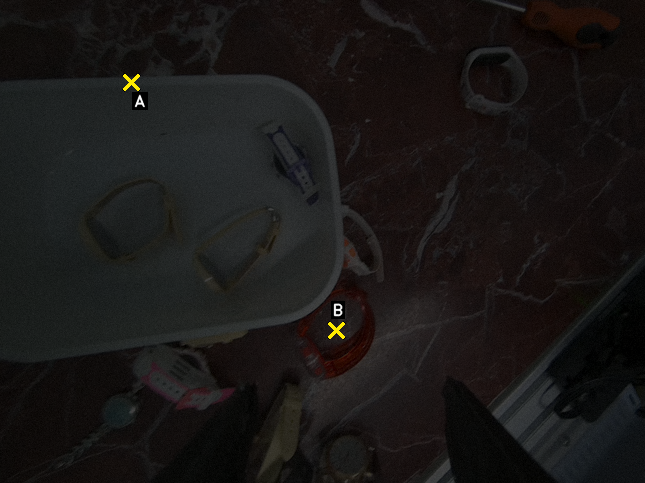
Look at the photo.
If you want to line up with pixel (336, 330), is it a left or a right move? left
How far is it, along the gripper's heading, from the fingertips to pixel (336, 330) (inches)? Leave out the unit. 5.3
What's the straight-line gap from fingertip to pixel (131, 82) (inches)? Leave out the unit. 8.9
